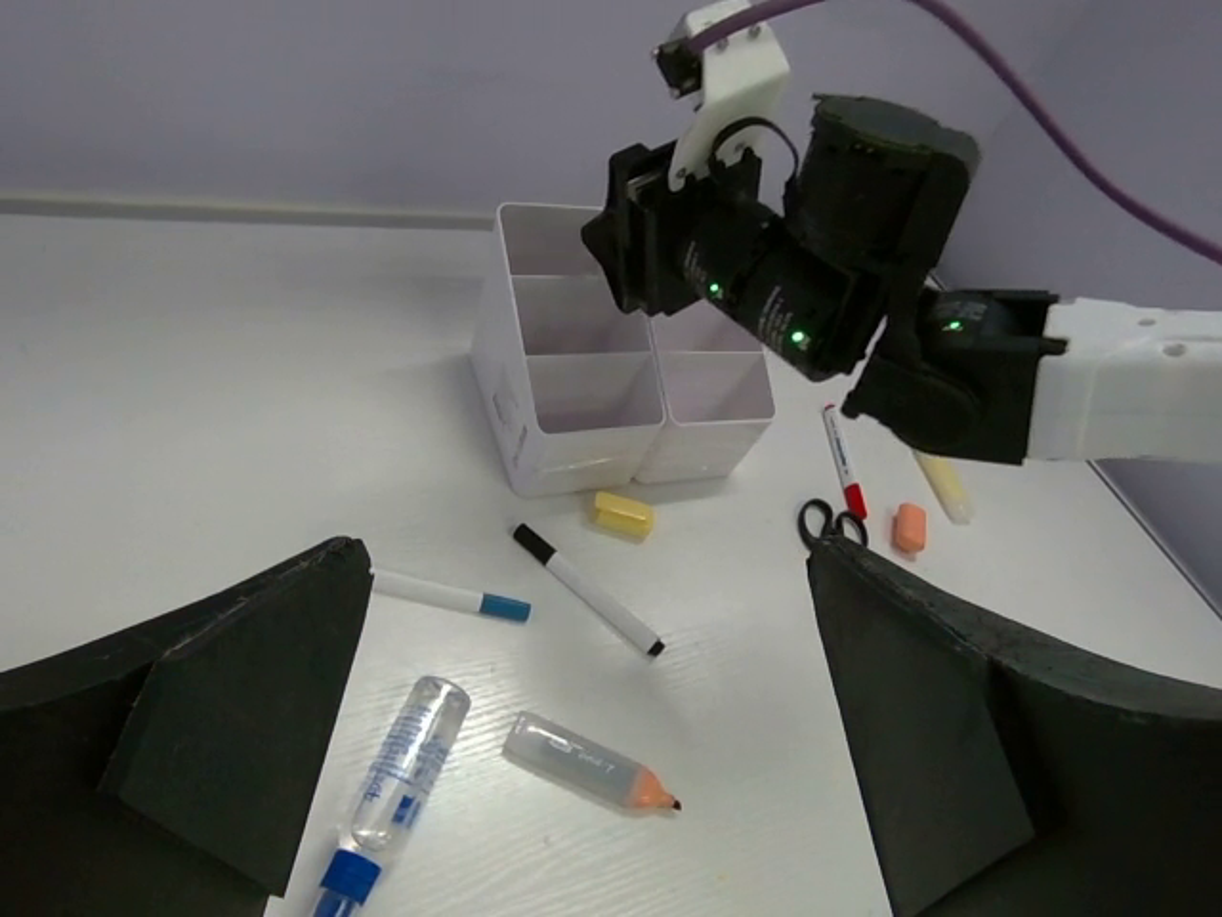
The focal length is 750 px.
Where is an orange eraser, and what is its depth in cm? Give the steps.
Pixel: (909, 520)
Opposite edges: (908, 503), (908, 553)
Size in pixels = 553 - 503 = 50 px
Physical size ≈ 4.3 cm
Distance = focal length × physical size / size in pixels = 750 × 4.3 / 50 = 64.5 cm
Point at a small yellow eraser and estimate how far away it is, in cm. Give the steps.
Pixel: (631, 516)
Opposite edges: (593, 507), (652, 524)
Size in pixels = √((652 - 593)² + (524 - 507)²) = 61 px
Physical size ≈ 4.2 cm
Distance = focal length × physical size / size in pixels = 750 × 4.2 / 61 = 51.6 cm
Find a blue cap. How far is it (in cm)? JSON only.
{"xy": [493, 606], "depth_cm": 44.8}
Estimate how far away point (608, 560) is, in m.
0.504
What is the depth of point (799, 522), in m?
0.583
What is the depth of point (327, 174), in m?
0.632
